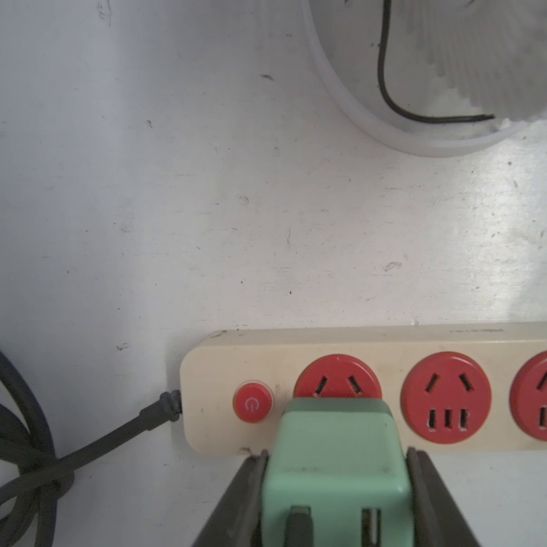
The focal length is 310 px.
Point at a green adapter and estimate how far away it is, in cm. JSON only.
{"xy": [336, 472], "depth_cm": 7.6}
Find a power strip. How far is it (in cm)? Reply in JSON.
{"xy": [242, 371], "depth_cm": 12.6}
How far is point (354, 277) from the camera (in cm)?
15.0
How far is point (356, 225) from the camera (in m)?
0.147
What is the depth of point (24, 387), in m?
0.151
